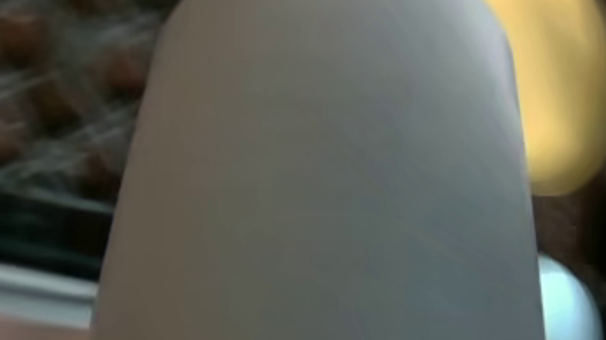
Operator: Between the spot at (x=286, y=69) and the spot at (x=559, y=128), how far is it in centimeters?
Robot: 45.1
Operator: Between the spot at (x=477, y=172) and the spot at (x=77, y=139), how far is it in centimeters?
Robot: 25.4
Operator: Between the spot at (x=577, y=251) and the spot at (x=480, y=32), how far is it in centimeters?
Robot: 45.4
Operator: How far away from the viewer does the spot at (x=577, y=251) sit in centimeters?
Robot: 48.7
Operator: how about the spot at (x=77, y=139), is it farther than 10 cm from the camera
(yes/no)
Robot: Yes.
